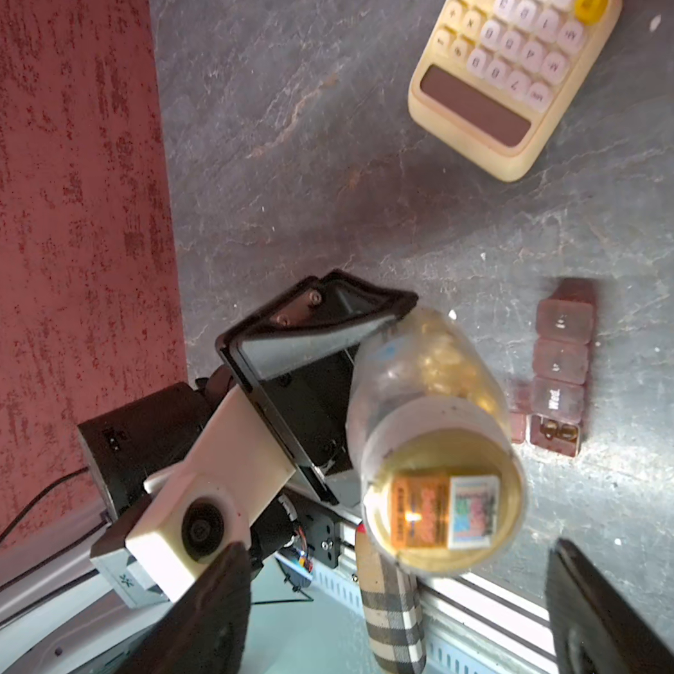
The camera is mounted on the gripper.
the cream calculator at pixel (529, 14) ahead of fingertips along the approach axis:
11.7 inches.
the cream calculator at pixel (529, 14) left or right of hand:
Right.
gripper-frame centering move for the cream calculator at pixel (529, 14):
3.9 inches right / 5.2 inches up.
